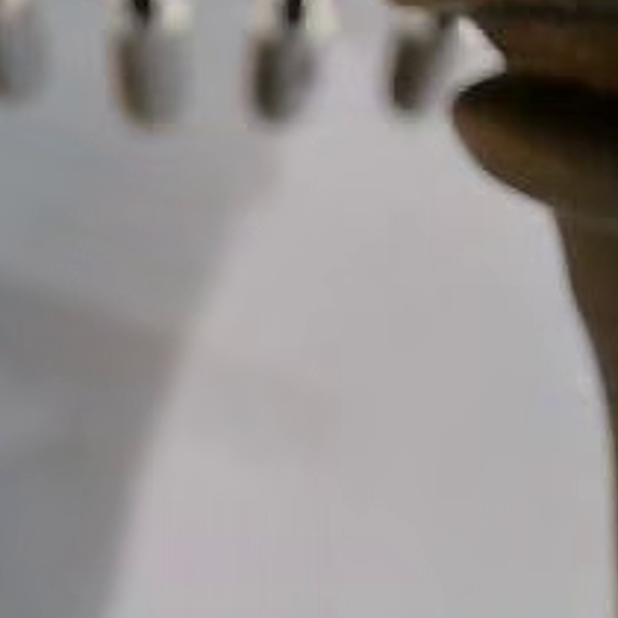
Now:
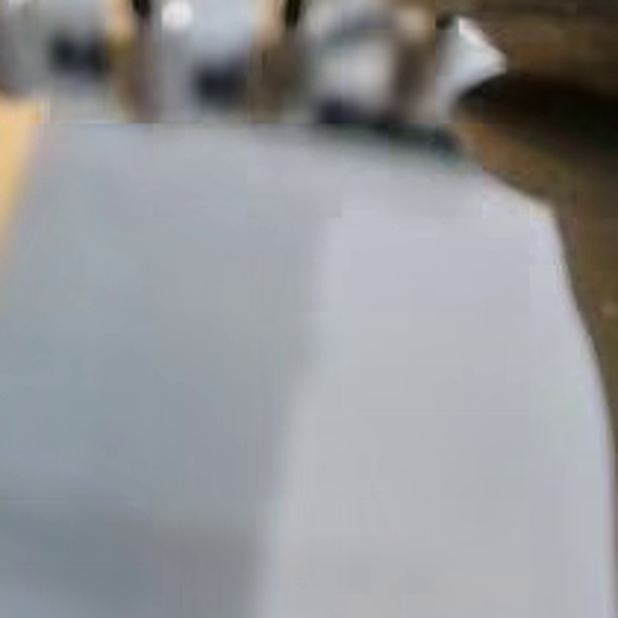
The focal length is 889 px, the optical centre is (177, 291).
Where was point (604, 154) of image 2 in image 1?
on the gripper
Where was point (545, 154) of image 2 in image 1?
on the gripper
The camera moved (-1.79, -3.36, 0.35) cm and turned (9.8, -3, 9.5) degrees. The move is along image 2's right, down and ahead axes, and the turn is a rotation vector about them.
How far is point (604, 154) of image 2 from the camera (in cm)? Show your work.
In image 1: it moves with the camera, so can't triangulate
Estimated depth ≈ 5.6 cm
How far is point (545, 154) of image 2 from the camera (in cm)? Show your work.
In image 1: it moves with the camera, so can't triangulate
Estimated depth ≈ 6.0 cm
